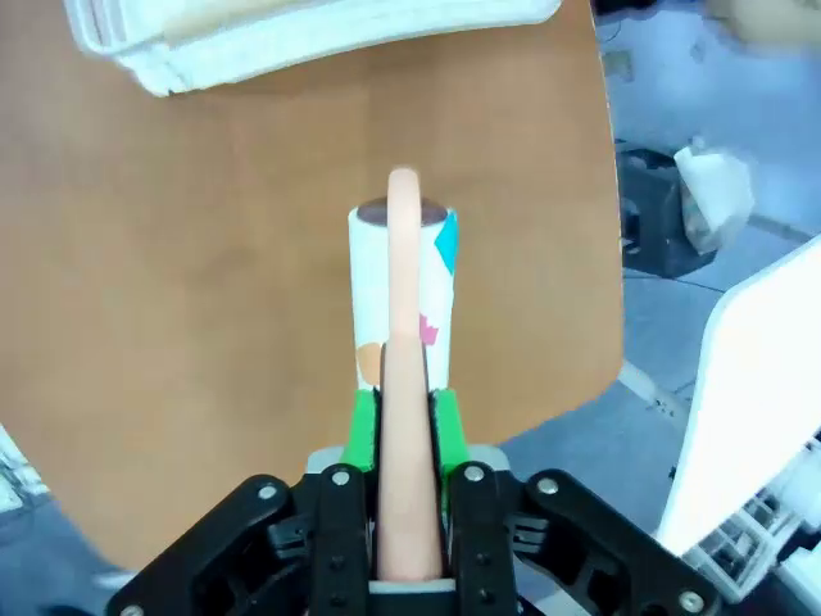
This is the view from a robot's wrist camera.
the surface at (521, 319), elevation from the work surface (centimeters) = 0.0
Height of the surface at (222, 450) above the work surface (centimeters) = 0.0
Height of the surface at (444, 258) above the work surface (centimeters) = 14.9
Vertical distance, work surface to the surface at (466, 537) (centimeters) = 26.5
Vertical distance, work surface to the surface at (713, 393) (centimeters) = 5.7
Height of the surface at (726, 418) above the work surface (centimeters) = 5.9
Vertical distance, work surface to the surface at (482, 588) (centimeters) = 27.9
